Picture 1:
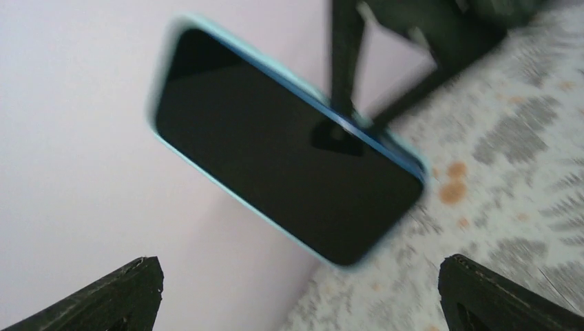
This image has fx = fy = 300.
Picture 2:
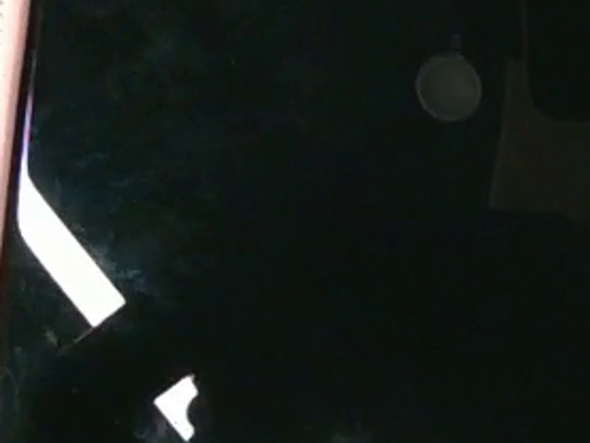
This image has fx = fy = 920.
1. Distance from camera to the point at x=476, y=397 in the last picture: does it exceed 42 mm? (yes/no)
Yes
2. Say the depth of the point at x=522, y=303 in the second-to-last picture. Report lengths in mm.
Around 61 mm.
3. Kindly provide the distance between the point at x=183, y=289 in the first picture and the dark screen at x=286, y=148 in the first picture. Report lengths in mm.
Just about 377 mm.
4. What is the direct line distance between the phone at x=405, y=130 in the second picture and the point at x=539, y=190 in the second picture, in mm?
They're about 15 mm apart.
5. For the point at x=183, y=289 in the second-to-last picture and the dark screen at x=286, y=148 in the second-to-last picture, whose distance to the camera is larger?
the point at x=183, y=289 in the second-to-last picture
